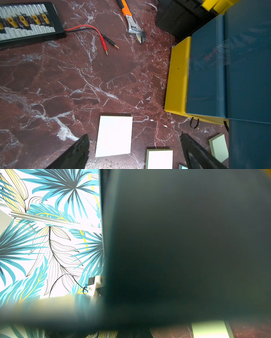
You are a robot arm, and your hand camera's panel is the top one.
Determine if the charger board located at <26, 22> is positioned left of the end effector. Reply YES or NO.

YES

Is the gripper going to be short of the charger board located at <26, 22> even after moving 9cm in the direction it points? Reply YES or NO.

YES

